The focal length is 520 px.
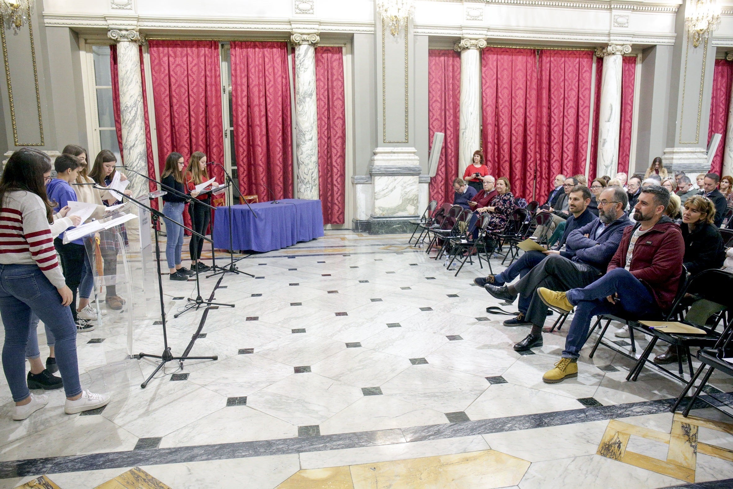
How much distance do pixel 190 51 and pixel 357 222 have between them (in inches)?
158

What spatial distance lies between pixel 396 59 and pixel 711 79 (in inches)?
235

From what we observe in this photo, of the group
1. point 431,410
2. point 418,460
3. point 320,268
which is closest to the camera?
point 418,460

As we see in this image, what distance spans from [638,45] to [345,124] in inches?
222

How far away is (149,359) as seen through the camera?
11.6ft

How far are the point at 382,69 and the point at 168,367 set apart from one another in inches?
260

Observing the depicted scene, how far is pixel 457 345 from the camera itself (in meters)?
3.76

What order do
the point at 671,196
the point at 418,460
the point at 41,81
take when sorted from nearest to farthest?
the point at 418,460, the point at 671,196, the point at 41,81

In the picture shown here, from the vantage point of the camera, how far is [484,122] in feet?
31.4

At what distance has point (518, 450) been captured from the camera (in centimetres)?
241

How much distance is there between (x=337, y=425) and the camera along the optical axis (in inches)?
104

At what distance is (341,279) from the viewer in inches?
228

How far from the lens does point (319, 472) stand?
7.40 ft

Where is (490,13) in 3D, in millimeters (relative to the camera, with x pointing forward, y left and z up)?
(8961, -2138, 3987)

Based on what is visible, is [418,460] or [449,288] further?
[449,288]

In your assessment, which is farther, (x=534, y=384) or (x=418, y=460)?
(x=534, y=384)

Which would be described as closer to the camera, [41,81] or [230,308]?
[230,308]

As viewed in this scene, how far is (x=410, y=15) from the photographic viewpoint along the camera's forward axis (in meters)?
8.60

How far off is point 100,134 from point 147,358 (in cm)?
665

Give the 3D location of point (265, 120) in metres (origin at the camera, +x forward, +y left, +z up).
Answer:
(8.98, 1.74, 2.14)

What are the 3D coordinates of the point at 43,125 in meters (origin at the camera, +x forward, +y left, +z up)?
(7.90, 4.90, 1.81)

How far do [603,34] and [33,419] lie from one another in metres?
10.1

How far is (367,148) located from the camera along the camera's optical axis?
9.08 meters
